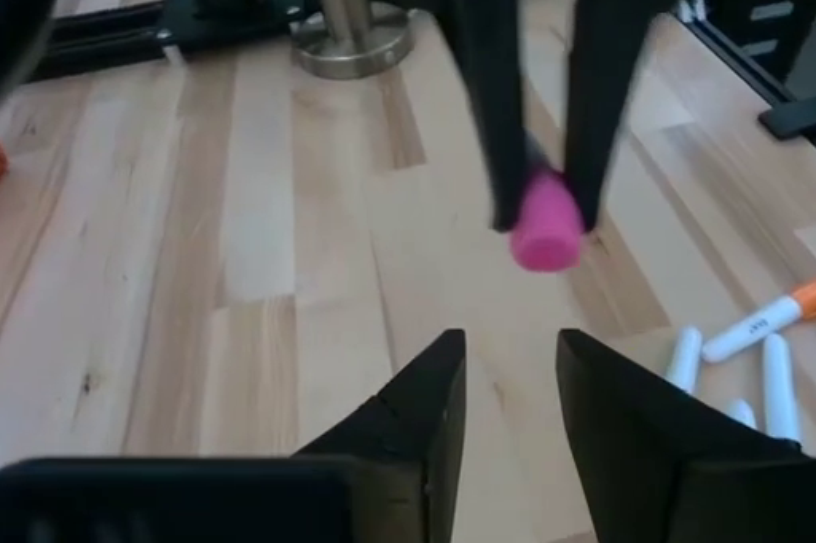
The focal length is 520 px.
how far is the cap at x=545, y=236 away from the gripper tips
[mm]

My estimate: 28 millimetres.

